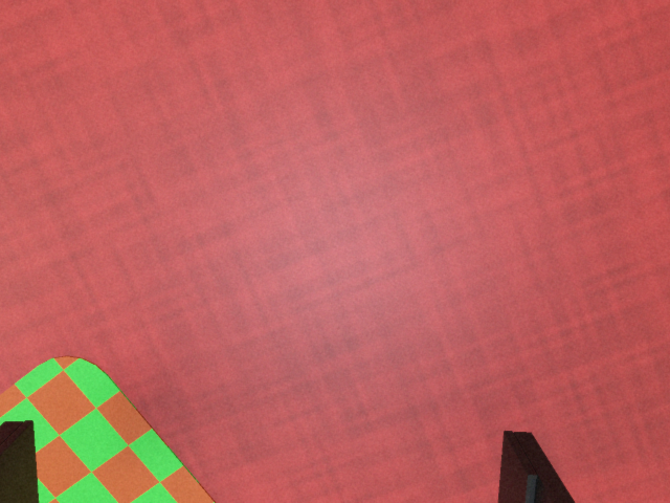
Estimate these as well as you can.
The camera's distance to point (162, 25) comes out to 0.125 metres.
Along the camera's viewing axis, point (655, 304) is 0.132 metres out.
In this image, the depth of point (353, 424) is roughly 0.139 metres.
